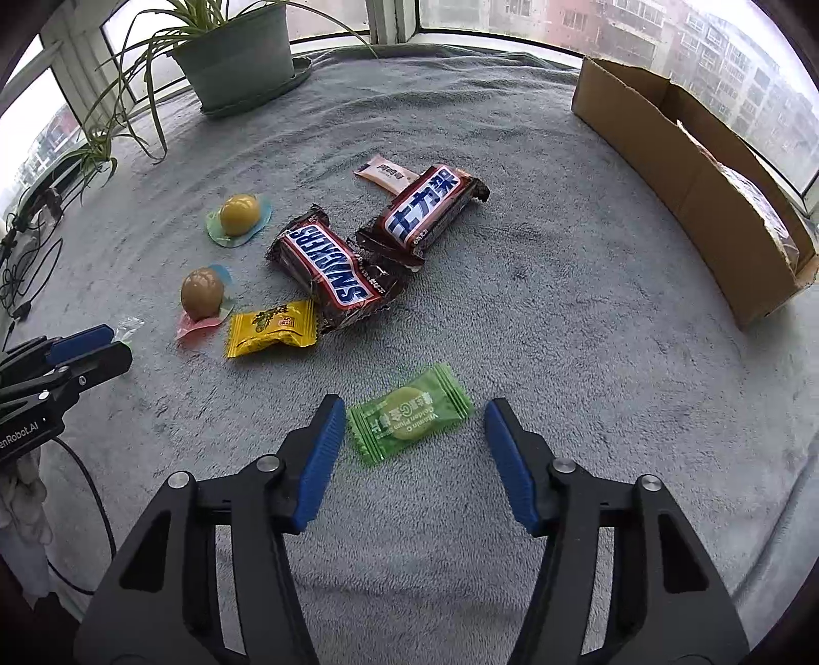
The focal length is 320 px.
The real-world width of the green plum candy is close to 2 centimeters.
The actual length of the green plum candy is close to 5 centimeters.
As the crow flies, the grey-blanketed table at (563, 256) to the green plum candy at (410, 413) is 11 centimeters.
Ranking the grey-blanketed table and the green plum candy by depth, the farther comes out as the grey-blanketed table.
